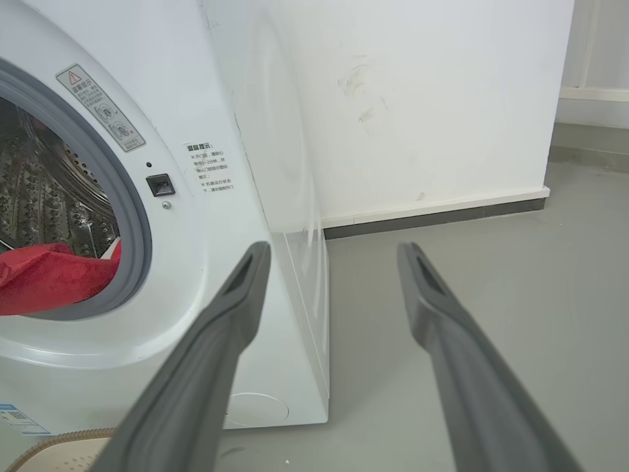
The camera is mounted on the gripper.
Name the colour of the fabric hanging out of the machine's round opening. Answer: Red
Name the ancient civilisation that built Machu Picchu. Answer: Machu Picchu was built by the Inca civilisation.
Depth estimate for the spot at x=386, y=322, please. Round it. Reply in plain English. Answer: Along the camera's viewing axis, the spot at x=386, y=322 is 75 centimeters out.
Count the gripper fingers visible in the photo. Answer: There are two gripper fingers.
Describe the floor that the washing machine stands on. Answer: A smooth grey floor
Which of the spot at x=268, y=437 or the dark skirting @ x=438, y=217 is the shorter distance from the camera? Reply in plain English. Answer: Between the spot at x=268, y=437 and the dark skirting @ x=438, y=217, the lens is nearest to the spot at x=268, y=437.
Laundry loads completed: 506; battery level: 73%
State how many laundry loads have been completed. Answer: 506 laundry loads have been completed.
